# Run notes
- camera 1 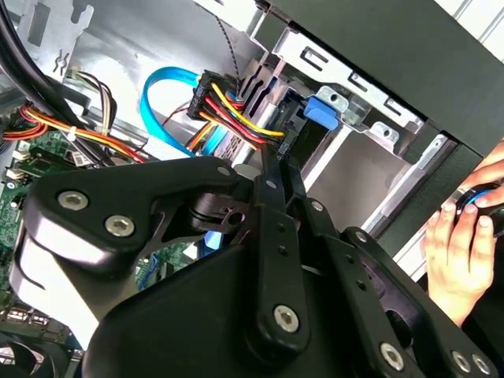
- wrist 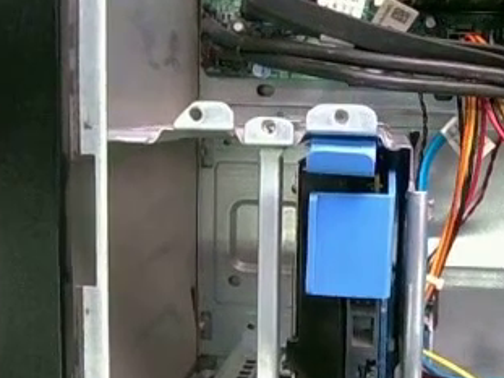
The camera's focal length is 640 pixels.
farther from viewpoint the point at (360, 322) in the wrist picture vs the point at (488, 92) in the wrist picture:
the point at (488, 92) in the wrist picture
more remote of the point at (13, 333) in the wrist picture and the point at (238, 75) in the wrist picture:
the point at (238, 75) in the wrist picture
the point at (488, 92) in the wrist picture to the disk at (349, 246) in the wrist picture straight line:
0.096 m
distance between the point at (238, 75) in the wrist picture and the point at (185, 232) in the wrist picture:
0.077 m
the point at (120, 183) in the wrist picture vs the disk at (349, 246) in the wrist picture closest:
the disk at (349, 246) in the wrist picture
